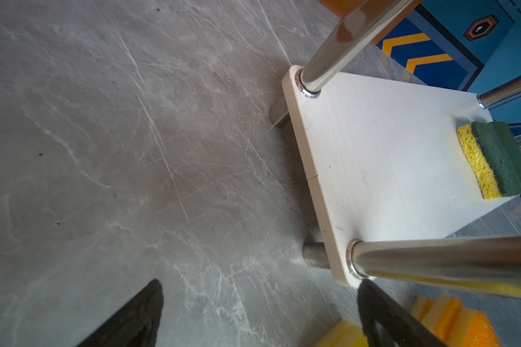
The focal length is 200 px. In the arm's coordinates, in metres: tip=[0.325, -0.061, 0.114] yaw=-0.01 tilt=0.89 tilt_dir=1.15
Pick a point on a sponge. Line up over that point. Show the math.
Sponge: pixel (488, 141)
Going straight down, the gripper lands at: (213, 272)
Offset right in the picture: about 0.384 m
Offset up in the picture: about 0.161 m
Picture right, in the arm's axes = (cos(yaw), sin(yaw)) = (cos(-0.01), sin(-0.01)) = (1.000, -0.010)
Picture up, in the arm's axes = (-sin(yaw), cos(yaw)) = (0.010, 1.000)
Move = offset right * picture right + offset up * picture up = 0.384 * (1.000, -0.010) + 0.161 * (0.010, 1.000) = (0.386, 0.157) m
Goal = tip + move = (0.325, -0.061) + (0.386, 0.157) = (0.711, 0.096) m
Distance to move = sqrt(0.386^2 + 0.157^2) = 0.417 m
Lined up before moving (within 0.02 m)? 0.417 >= 0.02, so no
